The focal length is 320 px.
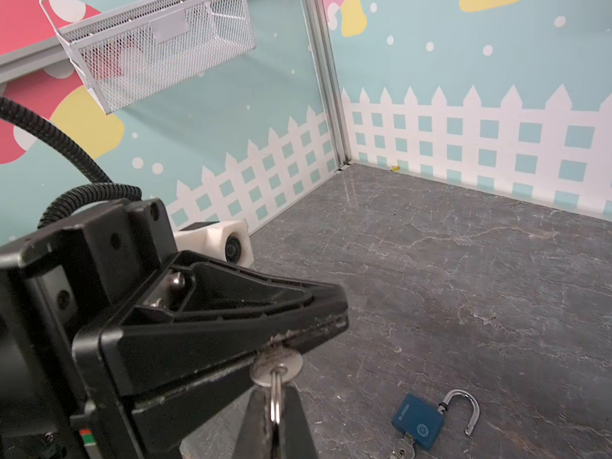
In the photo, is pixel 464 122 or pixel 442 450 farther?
pixel 464 122

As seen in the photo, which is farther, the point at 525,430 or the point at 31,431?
the point at 525,430

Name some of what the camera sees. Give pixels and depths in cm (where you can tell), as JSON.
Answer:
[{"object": "ring", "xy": [275, 406]}, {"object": "key", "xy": [276, 367]}, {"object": "blue padlock", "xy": [417, 421], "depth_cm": 32.9}]

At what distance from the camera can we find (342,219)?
25.54 inches

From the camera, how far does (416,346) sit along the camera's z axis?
40.5 cm

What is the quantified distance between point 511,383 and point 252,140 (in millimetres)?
599

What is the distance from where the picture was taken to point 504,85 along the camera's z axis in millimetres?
533

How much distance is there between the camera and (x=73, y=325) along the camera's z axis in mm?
95

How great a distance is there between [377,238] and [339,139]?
0.365 meters

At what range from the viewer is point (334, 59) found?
2.488ft

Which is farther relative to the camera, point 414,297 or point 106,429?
point 414,297

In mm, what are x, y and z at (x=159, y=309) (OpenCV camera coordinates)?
(-48, 24, 101)

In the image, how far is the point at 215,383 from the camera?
102 millimetres

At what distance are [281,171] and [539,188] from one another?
1.648ft

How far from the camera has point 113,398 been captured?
0.298ft

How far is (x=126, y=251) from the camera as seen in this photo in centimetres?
11.9

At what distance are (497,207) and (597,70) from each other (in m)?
0.201

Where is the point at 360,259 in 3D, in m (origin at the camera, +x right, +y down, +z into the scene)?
(0.088, 0.046, 0.547)
